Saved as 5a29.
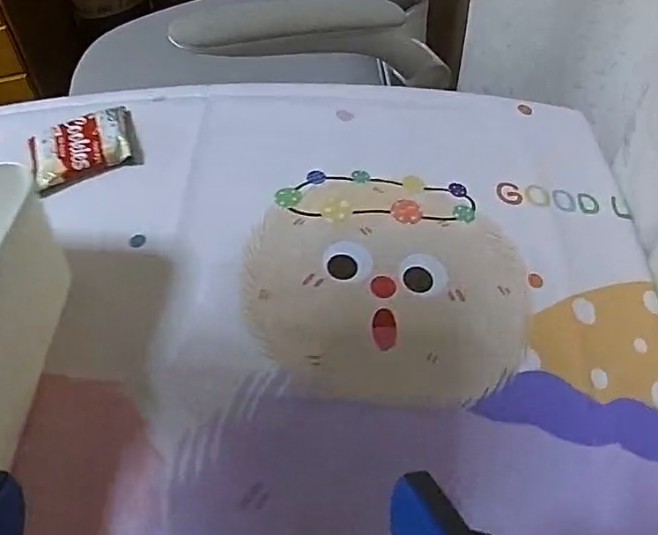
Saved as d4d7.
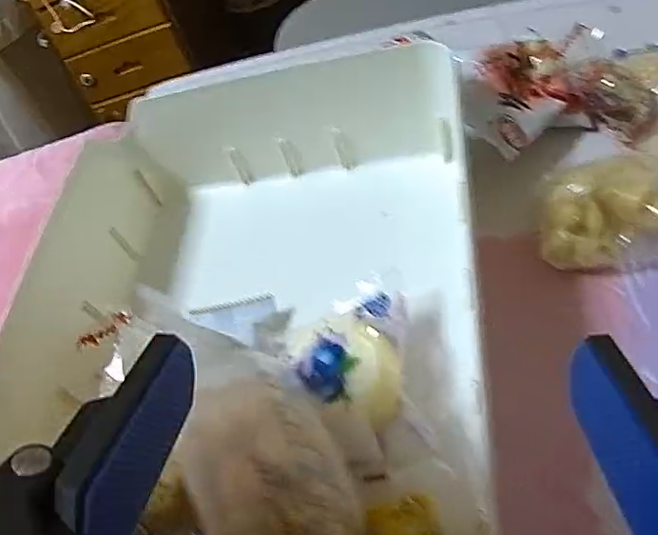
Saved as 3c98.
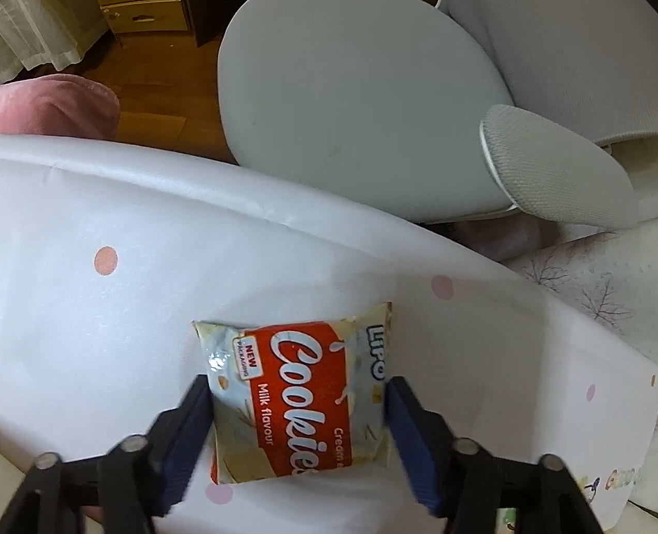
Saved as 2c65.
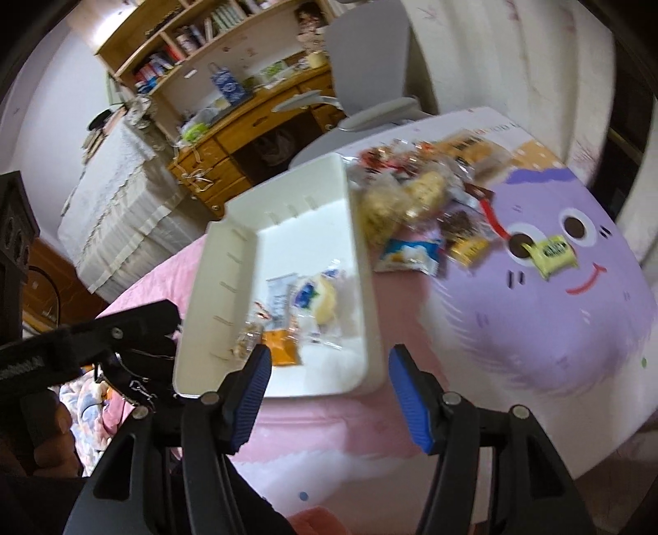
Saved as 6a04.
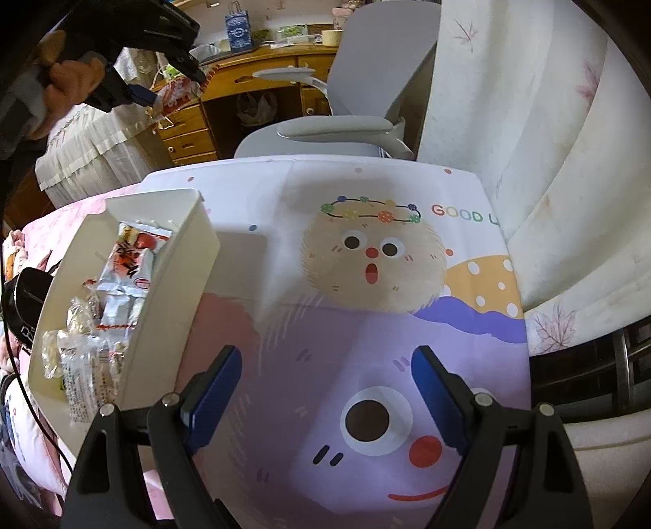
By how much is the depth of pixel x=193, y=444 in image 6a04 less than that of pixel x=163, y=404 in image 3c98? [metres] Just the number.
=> 0.045
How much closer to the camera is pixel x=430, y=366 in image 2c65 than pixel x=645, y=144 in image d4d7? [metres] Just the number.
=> 0.099
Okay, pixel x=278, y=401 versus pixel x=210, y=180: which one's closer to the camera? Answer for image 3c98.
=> pixel x=278, y=401
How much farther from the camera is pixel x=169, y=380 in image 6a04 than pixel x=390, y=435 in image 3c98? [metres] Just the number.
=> 0.091
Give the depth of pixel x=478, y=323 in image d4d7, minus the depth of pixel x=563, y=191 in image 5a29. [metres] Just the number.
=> -0.162
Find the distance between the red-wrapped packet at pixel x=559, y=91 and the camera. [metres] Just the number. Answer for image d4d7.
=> 0.335
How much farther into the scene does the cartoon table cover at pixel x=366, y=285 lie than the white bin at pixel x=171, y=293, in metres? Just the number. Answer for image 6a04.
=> 0.062
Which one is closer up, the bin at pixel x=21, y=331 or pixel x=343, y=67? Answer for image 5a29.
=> bin at pixel x=21, y=331
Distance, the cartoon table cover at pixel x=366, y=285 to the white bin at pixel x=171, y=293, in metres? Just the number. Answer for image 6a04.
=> 0.194
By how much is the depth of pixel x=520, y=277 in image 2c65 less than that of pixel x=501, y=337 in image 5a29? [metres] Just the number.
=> 0.068
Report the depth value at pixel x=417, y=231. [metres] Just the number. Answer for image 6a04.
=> 0.291
